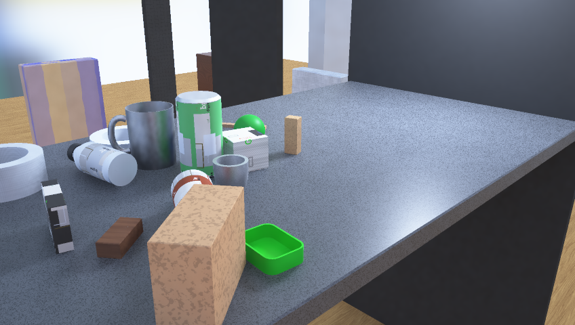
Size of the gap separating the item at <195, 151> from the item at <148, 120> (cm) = 2.5 cm
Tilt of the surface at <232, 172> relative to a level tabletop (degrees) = 89 degrees
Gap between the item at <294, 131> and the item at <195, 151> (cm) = 12.2 cm
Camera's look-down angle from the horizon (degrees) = 21 degrees
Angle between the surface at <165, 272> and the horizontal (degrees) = 90 degrees
